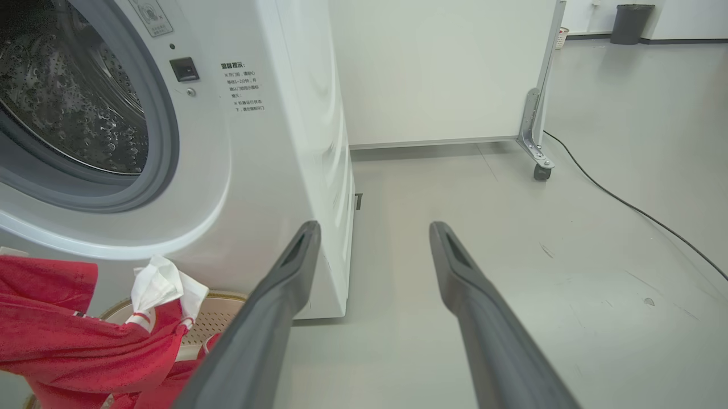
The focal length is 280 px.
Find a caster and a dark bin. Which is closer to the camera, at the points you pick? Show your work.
Caster: at (542, 172), depth ≈ 80.0 cm
Dark bin: at (623, 34), depth ≈ 208.7 cm
Depths: 80.0 < 208.7
Closer: caster
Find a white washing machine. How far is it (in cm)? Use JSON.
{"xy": [175, 159], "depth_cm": 31.7}
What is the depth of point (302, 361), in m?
0.47
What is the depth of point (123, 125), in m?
0.59
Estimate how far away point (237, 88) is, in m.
0.25
